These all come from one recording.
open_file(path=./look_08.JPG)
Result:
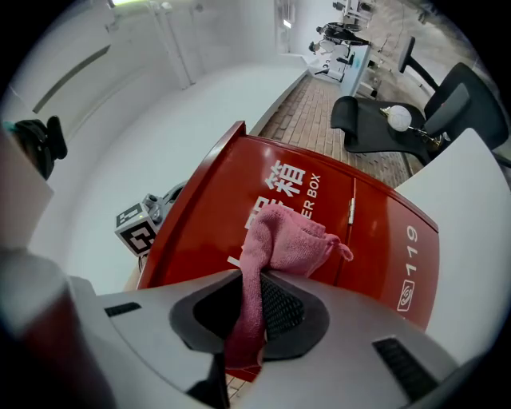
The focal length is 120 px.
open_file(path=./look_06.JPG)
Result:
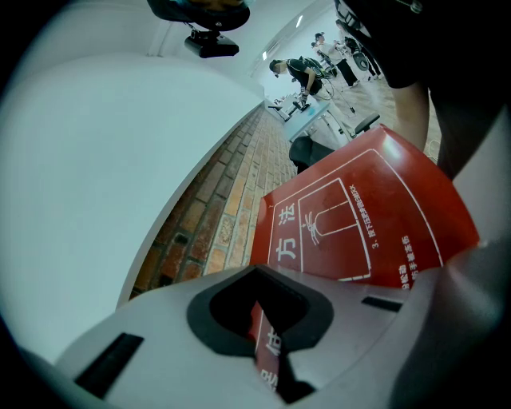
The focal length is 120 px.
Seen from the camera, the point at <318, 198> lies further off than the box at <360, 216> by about 48 millimeters.
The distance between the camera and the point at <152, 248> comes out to 240 millimeters.
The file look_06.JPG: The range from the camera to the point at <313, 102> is 1688 millimeters.
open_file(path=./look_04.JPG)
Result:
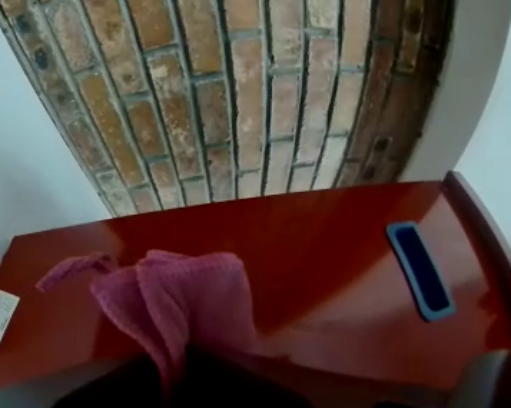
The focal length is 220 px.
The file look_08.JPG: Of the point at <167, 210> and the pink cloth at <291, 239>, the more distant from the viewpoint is the point at <167, 210>.
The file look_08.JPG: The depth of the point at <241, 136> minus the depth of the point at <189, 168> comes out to -338 millimeters.
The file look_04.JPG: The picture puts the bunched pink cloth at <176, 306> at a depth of 95 millimeters.
